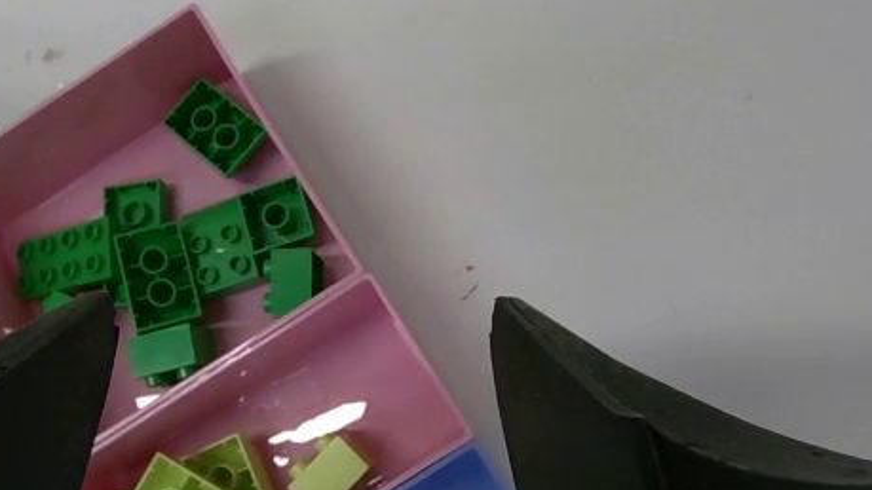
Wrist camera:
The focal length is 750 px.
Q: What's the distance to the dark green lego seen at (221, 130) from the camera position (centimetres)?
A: 36.7 centimetres
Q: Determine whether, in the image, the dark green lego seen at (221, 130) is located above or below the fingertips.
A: Above
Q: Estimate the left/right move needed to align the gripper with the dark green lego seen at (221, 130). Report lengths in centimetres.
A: Left by 4.8 centimetres
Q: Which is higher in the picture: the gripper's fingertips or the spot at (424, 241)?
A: The spot at (424, 241)
